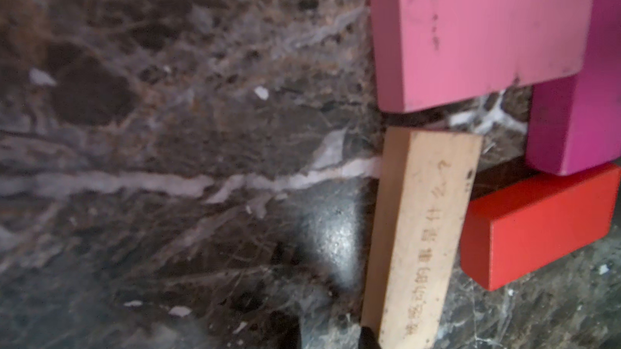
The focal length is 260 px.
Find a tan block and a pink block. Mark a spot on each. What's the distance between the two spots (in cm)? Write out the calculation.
Tan block: pixel (415, 243), depth ≈ 8.0 cm
Pink block: pixel (476, 38), depth ≈ 6.5 cm
Gap in the image plane ≈ 5.2 cm
Depth gap = 8.0 - 6.5 = 1.5 cm
Distance = sqrt(gap in the image plane^2 + depth gap^2) = sqrt(5.2^2 + 1.5^2) = 5.4 cm
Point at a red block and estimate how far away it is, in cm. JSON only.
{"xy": [539, 226], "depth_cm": 9.3}
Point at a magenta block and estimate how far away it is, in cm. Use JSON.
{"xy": [587, 92], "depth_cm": 8.1}
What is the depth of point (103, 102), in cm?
6.0
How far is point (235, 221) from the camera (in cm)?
7.7
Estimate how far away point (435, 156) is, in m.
0.073
